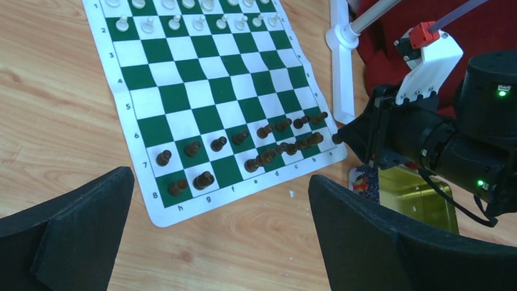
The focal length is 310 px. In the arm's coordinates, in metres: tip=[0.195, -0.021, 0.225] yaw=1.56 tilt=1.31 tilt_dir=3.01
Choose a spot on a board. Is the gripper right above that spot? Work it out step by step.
Board: pixel (207, 83)
Where the gripper would land: (140, 228)
Offset right in the image ~ 0.068 m
Offset up in the image ~ 0.201 m
Image right, in the arm's axes = (cos(yaw), sin(yaw)) = (cos(1.56), sin(1.56)) = (0.011, 1.000)
Image up, in the arm's axes = (-sin(yaw), cos(yaw)) = (-1.000, 0.011)
Move = offset right * image right + offset up * image up = 0.068 * (0.011, 1.000) + 0.201 * (-1.000, 0.011) = (-0.200, 0.070) m
Goal = tip + move = (0.195, -0.021) + (-0.200, 0.070) = (-0.005, 0.049) m
Distance to move = sqrt((-0.200)**2 + 0.070**2) = 0.212 m
Lined up (within 0.02 m)? 0.212 >= 0.02, so no
